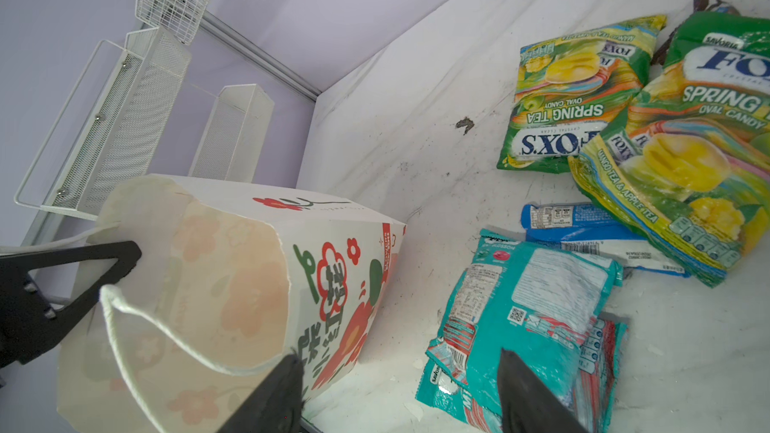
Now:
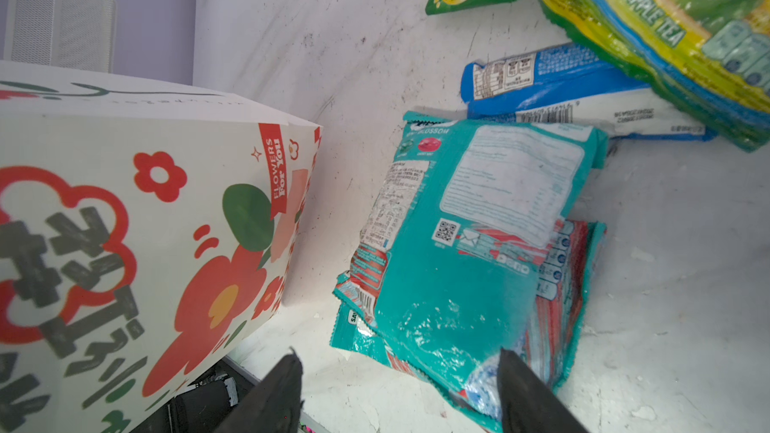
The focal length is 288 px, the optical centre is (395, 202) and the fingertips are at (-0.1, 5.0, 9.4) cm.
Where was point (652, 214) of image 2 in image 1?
[659, 322]
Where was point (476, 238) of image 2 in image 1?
[538, 321]
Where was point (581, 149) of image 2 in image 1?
[605, 272]
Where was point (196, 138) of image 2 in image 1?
[364, 231]
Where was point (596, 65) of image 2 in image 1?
[612, 221]
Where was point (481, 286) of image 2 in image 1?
[542, 354]
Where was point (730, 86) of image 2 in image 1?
[688, 249]
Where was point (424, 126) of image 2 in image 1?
[496, 241]
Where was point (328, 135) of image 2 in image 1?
[413, 233]
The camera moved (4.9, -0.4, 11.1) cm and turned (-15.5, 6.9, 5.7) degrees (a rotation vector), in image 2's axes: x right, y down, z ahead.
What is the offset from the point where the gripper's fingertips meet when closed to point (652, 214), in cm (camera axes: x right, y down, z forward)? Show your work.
Same point in image 1: (659, 322)
Lens distortion: small
With the camera's turn undone = (659, 322) rotated by (15.5, -6.9, -5.7) degrees = (594, 211)
Shift in x = 594 - 652 = -58 px
Pixels from centre = 594 - 395 = 199 px
Depth = (focal length * move right - pixels from centre * move ahead) / shift = (288 * 4.9 - 199 * 11.1) / (-58) = (1411.2 - 2208.9) / (-58) = -797.7 / (-58) = 13.8 cm
Right of the camera = (x - centre x) * depth / focal length = (652 - 395) * 13.8 / 288 = 12.3 cm
Down from the camera = (y - centre y) * depth / focal length = (214 - 202) * 13.8 / 288 = 0.6 cm
Offset = (right, down, depth) - fingertips = (12.3, 0.6, 13.8) - (-0.1, 5.0, 9.4) = (12.4, -4.4, 4.4) cm
Between the fingers? no
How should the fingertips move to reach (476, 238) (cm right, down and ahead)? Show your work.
Same point in image 1: (538, 321)
Lens distortion: small
With the camera's turn undone = (538, 321) rotated by (15.5, -6.9, -5.7) degrees = (496, 222)
Shift in x = 496 - 476 = 20 px
Pixels from centre = 496 - 395 = 101 px
Depth = (focal length * move right - pixels from centre * move ahead) / shift = (288 * 4.9 - 101 * 11.1) / 20 = (1411.2 - 1121.1) / 20 = 290.1 / 20 = 14.5 cm
Right of the camera = (x - centre x) * depth / focal length = (476 - 395) * 14.5 / 288 = 4.1 cm
Down from the camera = (y - centre y) * depth / focal length = (238 - 202) * 14.5 / 288 = 1.8 cm
Offset = (right, down, depth) - fingertips = (4.1, 1.8, 14.5) - (-0.1, 5.0, 9.4) = (4.2, -3.2, 5.1) cm
Between the fingers? no
